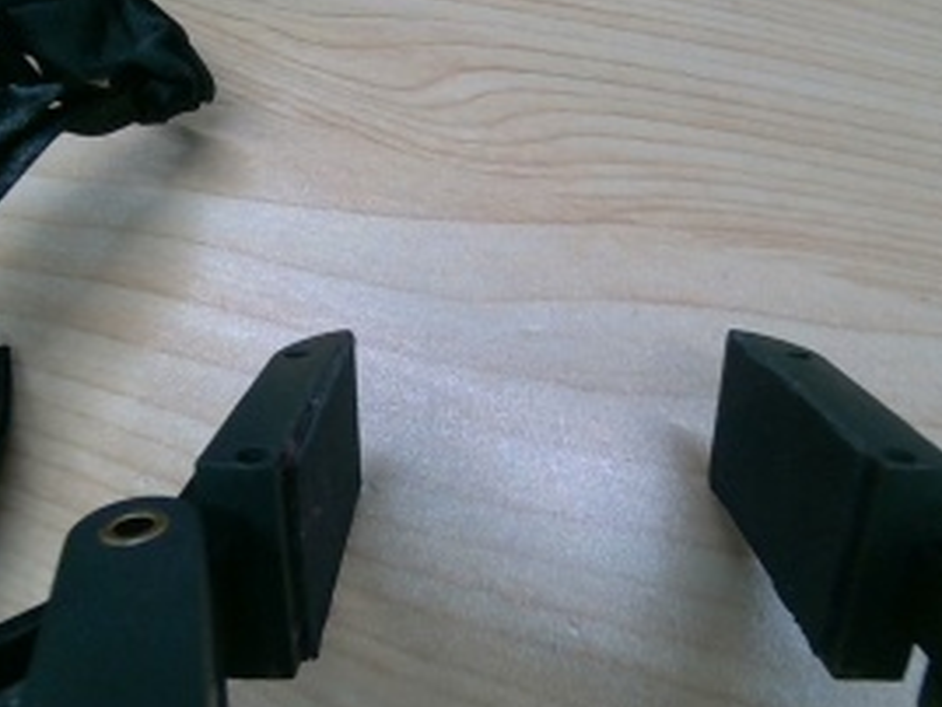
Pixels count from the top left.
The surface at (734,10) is 0 millimeters above the table.
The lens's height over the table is 106 millimeters.
